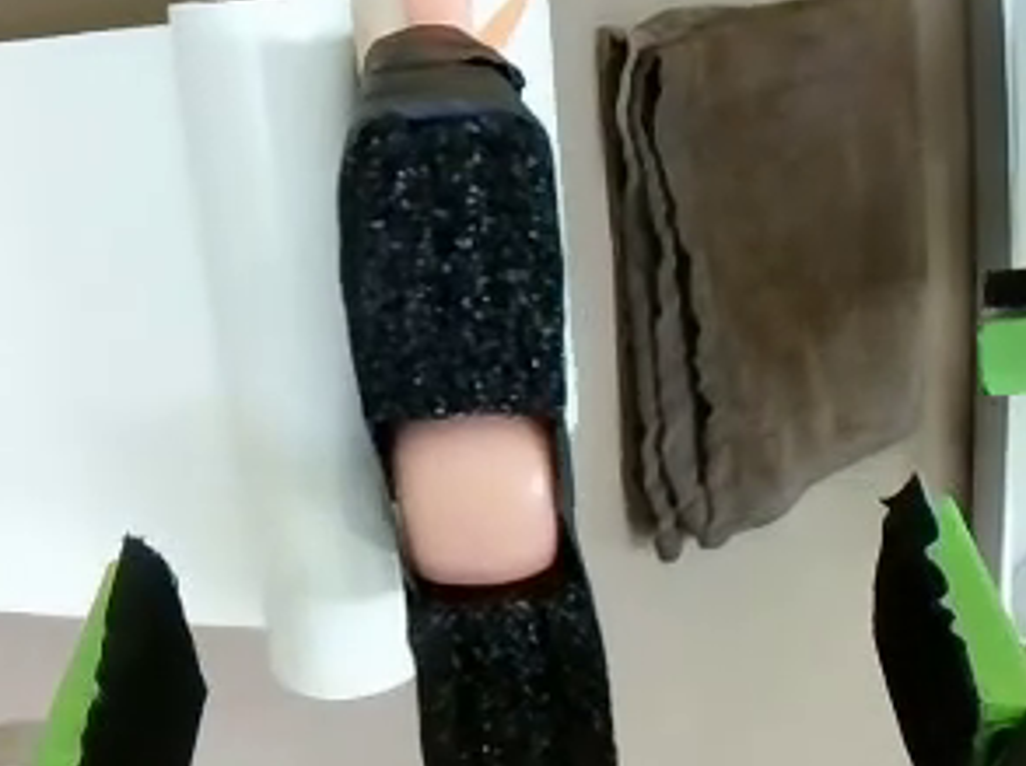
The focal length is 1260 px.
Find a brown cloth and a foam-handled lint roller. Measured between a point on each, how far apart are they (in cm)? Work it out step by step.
Brown cloth: pixel (765, 134), depth ≈ 38.6 cm
Foam-handled lint roller: pixel (453, 257), depth ≈ 11.3 cm
Offset in the image plane ≈ 9.4 cm
Depth offset = 38.6 - 11.3 = 27.3 cm
Straight-line distance = sqrt(offset in the image plane^2 + depth offset^2) = sqrt(9.4^2 + 27.3^2) = 28.9 cm
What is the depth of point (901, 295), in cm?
45.5
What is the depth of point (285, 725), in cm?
29.1
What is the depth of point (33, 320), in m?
0.198
